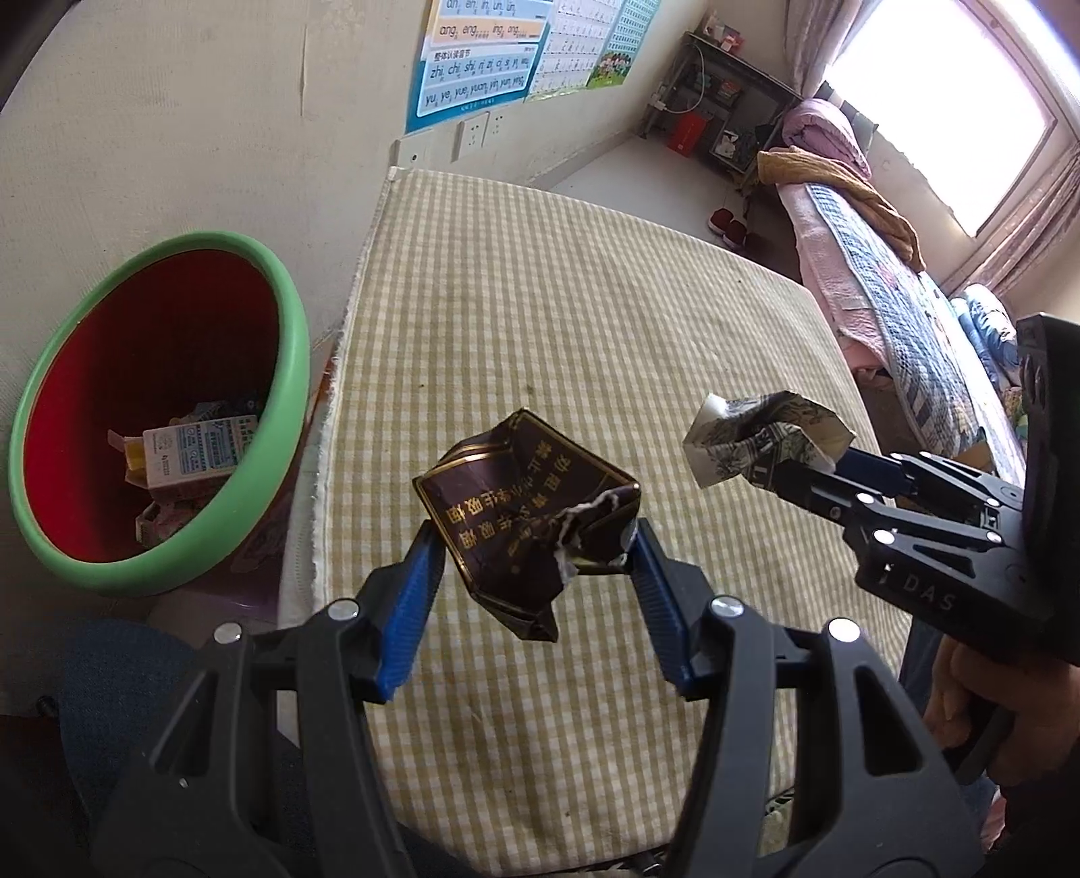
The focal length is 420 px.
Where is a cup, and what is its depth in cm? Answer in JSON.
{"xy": [757, 433], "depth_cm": 16.4}
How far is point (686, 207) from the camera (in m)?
1.50
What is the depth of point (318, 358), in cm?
64.9
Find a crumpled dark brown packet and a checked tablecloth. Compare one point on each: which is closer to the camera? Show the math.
Crumpled dark brown packet: at (520, 514), depth ≈ 10.8 cm
Checked tablecloth: at (574, 325), depth ≈ 29.4 cm
Depths: 10.8 < 29.4
Closer to the camera: crumpled dark brown packet
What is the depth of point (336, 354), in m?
0.23
